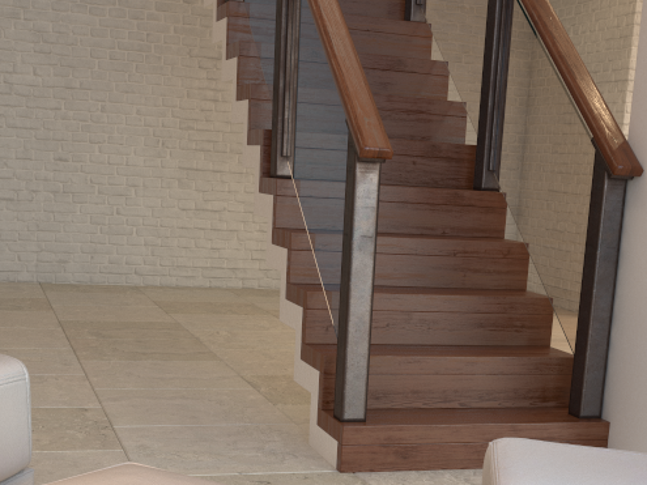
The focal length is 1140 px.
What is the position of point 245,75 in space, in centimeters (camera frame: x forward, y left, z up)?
(528, 34, 72)

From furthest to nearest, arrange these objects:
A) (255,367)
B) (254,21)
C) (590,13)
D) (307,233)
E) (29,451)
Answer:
(590,13) → (255,367) → (254,21) → (307,233) → (29,451)

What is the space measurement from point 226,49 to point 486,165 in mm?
1404

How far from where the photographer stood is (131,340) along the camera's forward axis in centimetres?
624

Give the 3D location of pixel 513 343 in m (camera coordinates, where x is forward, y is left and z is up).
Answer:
(4.38, -0.73, -0.38)

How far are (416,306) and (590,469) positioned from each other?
2.34 m

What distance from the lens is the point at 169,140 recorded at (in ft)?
29.4

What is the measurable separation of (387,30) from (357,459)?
265 cm

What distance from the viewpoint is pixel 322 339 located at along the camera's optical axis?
13.7 feet

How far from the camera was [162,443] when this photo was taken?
3.97m

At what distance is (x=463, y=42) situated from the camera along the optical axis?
527 cm

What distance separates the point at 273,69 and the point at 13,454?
2521 millimetres

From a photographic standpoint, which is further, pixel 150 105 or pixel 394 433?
pixel 150 105

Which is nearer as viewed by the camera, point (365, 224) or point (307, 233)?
point (365, 224)

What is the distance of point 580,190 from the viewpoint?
4.16m

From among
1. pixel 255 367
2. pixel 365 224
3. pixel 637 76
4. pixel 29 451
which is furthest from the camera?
pixel 255 367

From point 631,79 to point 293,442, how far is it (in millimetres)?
5139

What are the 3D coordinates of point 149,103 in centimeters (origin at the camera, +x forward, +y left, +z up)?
(891, 128, 100)

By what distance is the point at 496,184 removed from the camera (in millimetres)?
4924

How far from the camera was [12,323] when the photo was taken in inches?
261

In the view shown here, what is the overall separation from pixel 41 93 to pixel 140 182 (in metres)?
0.92

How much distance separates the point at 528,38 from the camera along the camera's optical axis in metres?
4.64

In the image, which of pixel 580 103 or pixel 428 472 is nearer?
pixel 428 472
